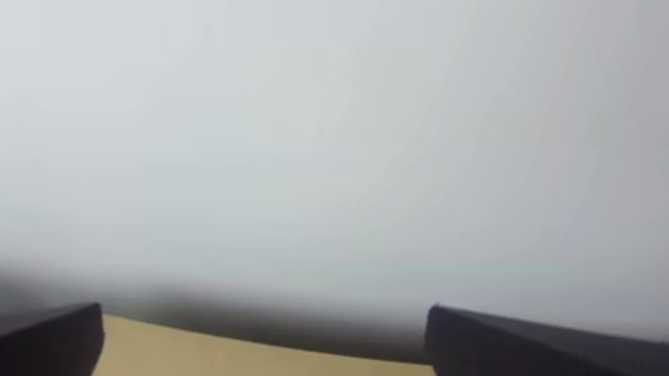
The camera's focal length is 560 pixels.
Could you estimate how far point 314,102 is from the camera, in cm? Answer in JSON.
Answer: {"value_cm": 53.2}
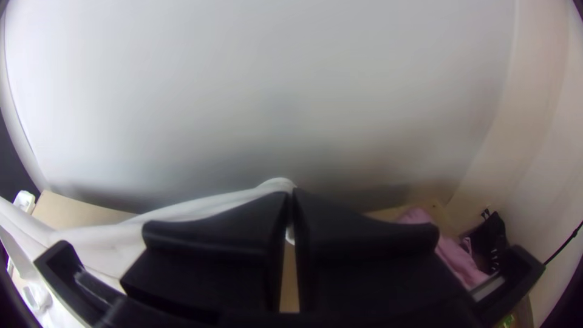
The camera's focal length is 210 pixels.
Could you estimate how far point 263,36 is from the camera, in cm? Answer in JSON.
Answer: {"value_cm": 27.7}
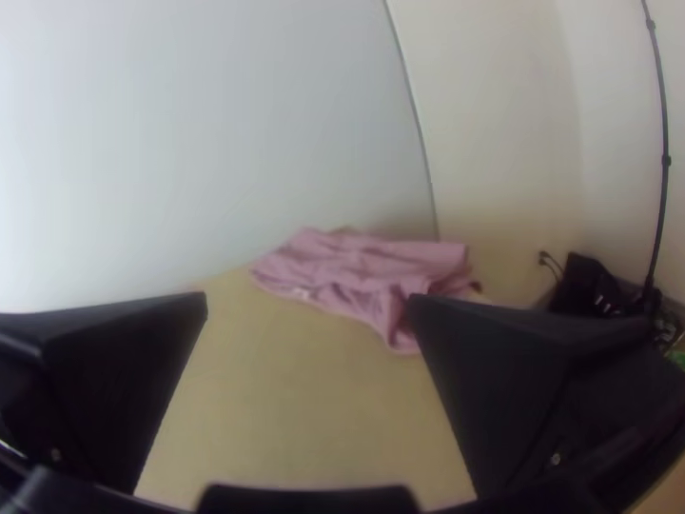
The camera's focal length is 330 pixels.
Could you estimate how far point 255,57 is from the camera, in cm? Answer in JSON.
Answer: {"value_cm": 54.9}
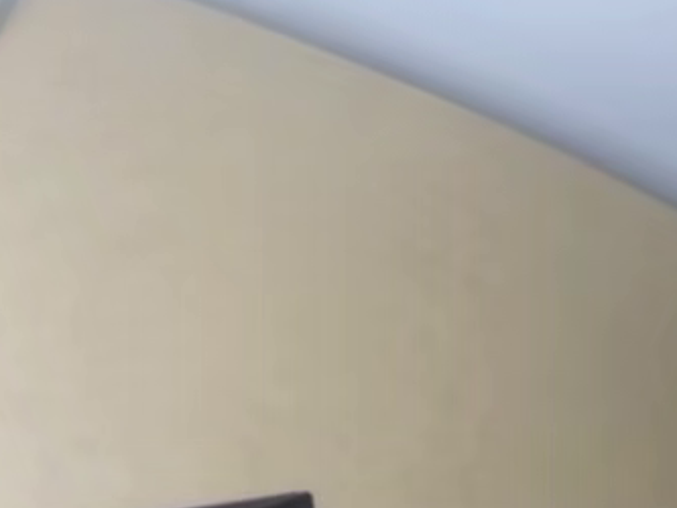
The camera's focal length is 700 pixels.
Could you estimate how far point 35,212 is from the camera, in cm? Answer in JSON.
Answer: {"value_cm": 35.0}
